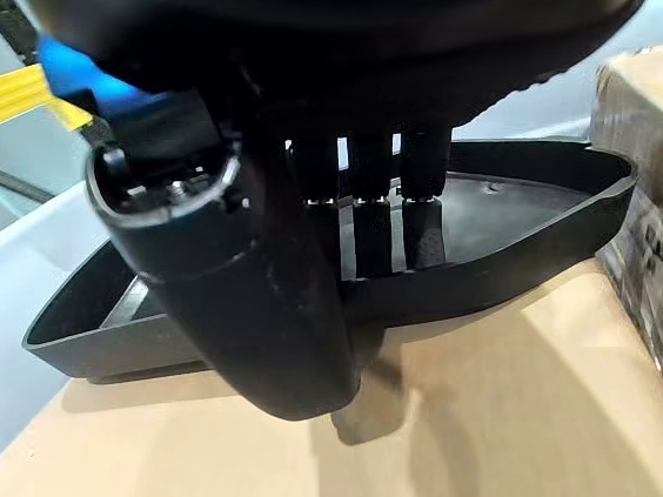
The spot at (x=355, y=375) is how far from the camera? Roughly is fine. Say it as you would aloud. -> eight centimetres
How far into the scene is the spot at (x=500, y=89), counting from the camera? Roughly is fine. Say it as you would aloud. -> six centimetres
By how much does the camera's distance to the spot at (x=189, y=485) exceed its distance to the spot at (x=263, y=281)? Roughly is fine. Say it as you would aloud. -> five centimetres
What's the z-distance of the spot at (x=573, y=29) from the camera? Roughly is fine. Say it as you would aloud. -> five centimetres
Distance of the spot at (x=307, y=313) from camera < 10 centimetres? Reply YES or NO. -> YES
